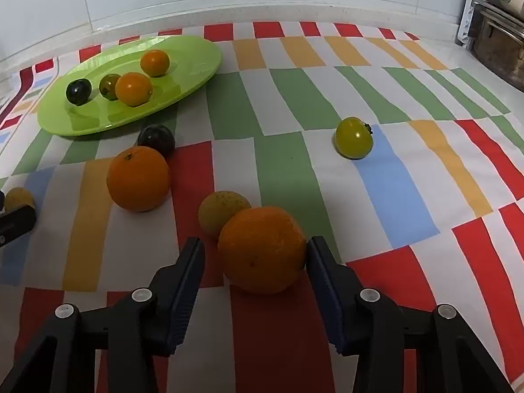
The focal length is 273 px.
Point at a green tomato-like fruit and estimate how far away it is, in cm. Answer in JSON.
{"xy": [354, 138], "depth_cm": 17.3}
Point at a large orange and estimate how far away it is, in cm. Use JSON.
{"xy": [138, 177], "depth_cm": 14.2}
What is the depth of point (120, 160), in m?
0.15
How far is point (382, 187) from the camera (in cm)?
16.8
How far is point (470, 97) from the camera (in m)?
0.26
